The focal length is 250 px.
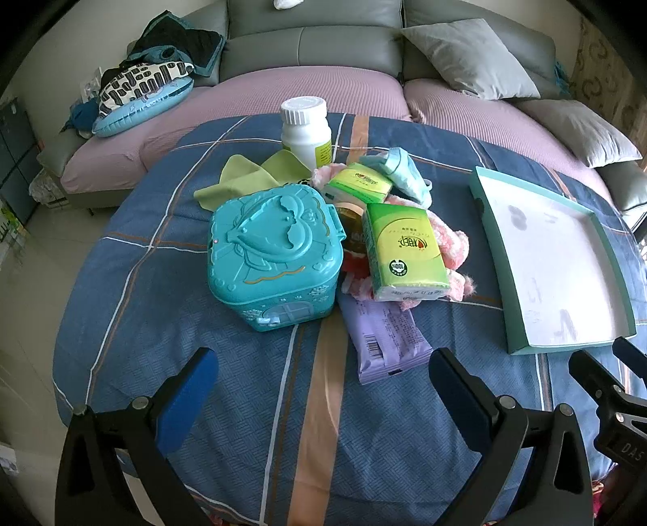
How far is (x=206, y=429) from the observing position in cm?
15.0

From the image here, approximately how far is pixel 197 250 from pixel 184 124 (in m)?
0.51

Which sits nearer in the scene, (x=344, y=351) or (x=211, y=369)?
(x=211, y=369)

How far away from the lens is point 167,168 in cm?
31.5

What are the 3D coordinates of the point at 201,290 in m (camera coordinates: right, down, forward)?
(-0.111, 0.012, 0.210)

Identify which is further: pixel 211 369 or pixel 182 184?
pixel 182 184

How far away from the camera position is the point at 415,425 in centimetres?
14.7

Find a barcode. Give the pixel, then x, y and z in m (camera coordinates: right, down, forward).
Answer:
(373, 346), at (0.036, 0.048, 0.169)

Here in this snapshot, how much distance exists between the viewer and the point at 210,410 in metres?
0.16

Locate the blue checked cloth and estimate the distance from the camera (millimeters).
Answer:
(243, 405), 162 millimeters

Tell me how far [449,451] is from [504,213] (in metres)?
0.28

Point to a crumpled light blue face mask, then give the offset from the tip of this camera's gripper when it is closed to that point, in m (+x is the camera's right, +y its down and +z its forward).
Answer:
(404, 174), offset (0.078, -0.131, 0.077)

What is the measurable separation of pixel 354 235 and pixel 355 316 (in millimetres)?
60

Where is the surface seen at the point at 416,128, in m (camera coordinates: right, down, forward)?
(0.165, -0.259, 0.351)

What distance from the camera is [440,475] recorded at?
12.2 cm

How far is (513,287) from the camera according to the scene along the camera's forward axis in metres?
0.17

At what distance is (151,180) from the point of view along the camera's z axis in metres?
0.31

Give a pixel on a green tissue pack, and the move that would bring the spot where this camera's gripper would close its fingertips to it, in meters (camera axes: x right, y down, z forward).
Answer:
(404, 253), offset (0.050, -0.049, 0.011)

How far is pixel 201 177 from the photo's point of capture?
0.950 feet

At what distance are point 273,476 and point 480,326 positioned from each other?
0.20 metres

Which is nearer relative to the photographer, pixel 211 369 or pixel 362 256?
pixel 211 369

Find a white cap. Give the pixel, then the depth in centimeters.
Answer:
[304,111], 20.7 centimeters

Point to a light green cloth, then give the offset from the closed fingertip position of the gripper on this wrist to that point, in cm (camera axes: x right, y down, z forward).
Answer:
(243, 182), offset (-8.6, -14.0, 11.9)
